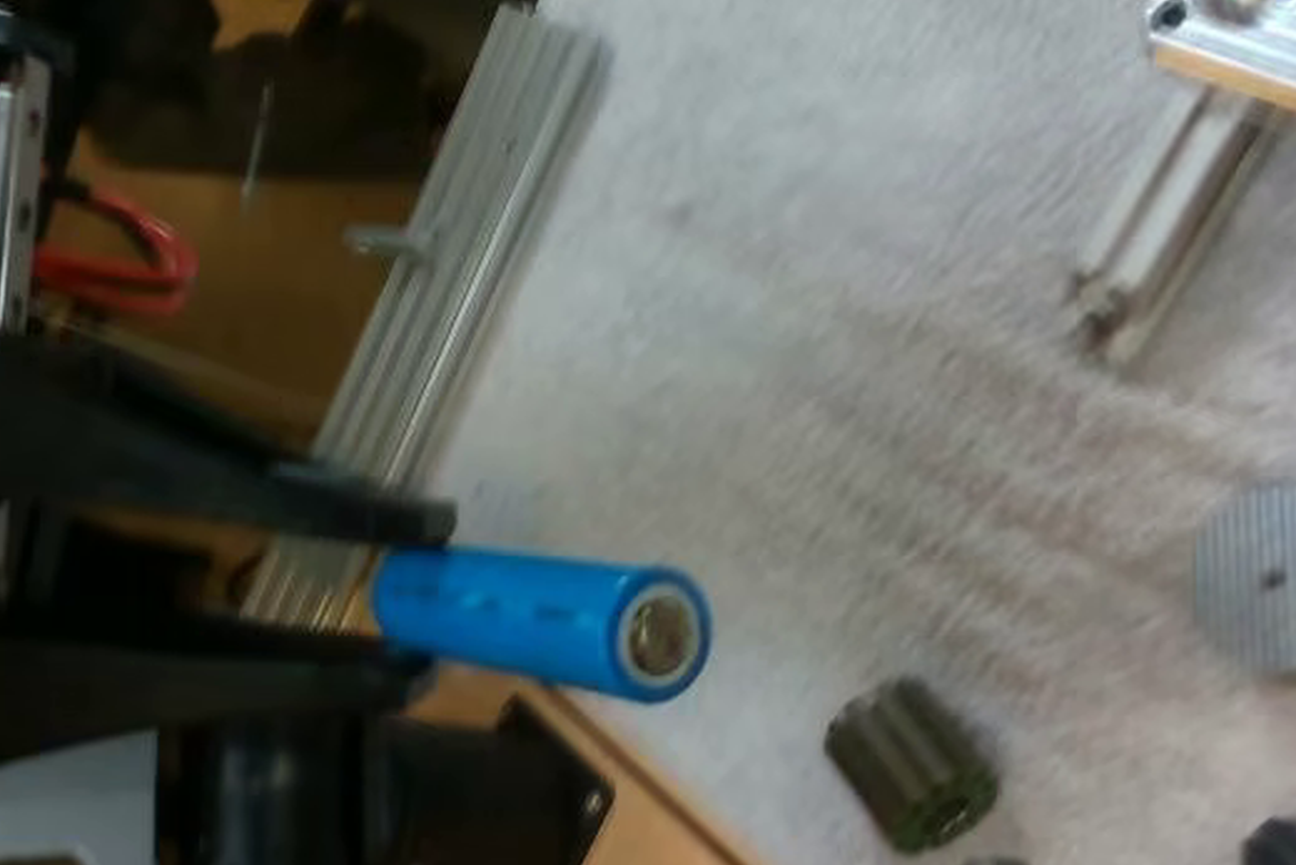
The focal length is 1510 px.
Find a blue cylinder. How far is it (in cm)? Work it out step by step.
Position in the image: (601, 626)
Edges: (536, 676), (547, 557)
Span in pixels = √((547 - 536)² + (676 - 557)²) = 120 px
Physical span ≈ 1.7 cm
Distance = focal length × physical span / span in pixels = 1510 × 1.7 / 120 = 21.4 cm
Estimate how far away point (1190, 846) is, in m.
0.43
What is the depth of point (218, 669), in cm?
23.5
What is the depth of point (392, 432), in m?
0.73
